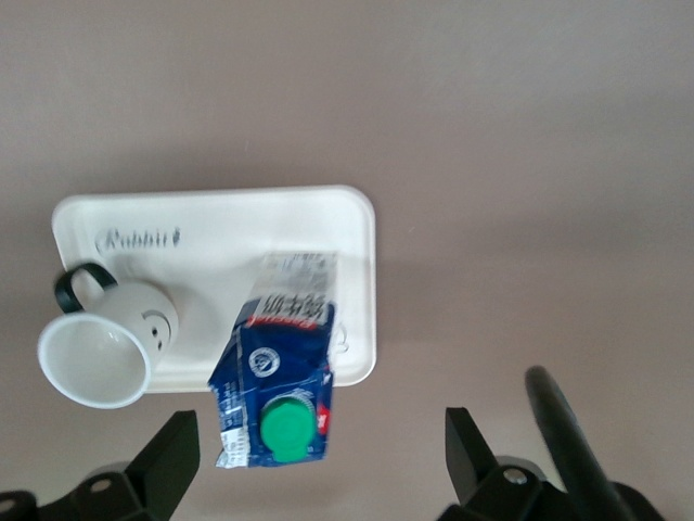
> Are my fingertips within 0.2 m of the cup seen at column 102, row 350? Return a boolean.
False
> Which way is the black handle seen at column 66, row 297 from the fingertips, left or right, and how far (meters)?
About 0.240 m left, I think.
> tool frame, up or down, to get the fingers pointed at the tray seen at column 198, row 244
Shift up.
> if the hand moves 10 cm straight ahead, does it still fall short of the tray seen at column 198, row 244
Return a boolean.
True
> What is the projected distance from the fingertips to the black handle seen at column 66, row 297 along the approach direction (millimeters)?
Approx. 211 mm.
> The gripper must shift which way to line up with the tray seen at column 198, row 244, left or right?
Hmm, left.
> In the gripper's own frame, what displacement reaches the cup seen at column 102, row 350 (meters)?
The gripper should go 0.222 m left, 0.050 m down and 0.230 m forward.
